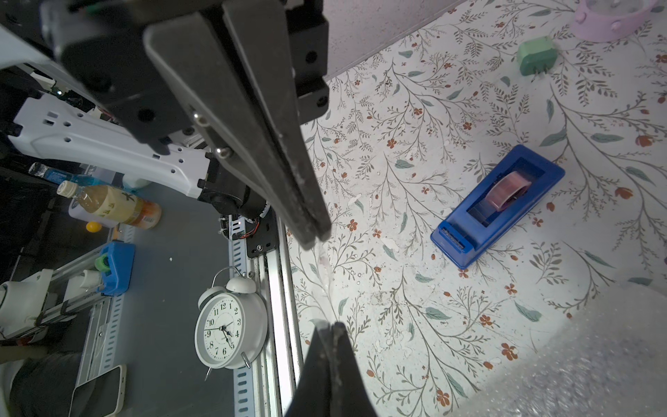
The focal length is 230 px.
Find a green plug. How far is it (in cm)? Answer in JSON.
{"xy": [538, 52], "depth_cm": 36.6}
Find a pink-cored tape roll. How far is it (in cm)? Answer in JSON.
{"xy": [512, 186], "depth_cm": 26.8}
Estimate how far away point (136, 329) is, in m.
0.524
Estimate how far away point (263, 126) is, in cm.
8.3
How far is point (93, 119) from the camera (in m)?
0.293
